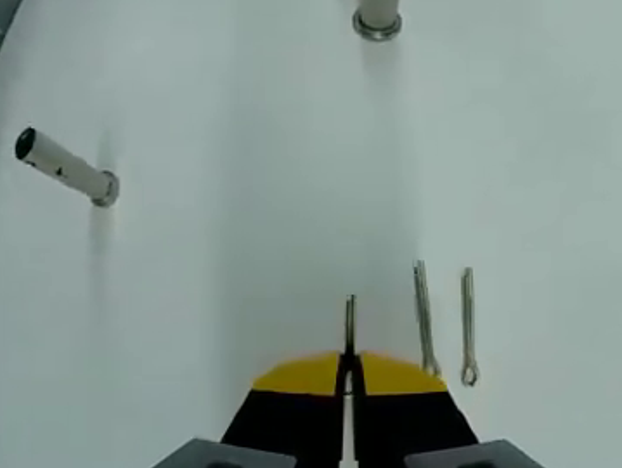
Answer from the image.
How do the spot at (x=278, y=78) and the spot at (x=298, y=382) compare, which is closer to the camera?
spot at (x=298, y=382)
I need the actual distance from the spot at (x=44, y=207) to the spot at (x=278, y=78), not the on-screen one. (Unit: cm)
15.2
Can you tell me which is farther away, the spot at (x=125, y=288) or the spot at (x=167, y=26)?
spot at (x=167, y=26)
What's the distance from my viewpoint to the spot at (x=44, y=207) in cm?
17.1
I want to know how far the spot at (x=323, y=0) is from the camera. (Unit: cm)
17.9
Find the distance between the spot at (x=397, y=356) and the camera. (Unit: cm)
14.7
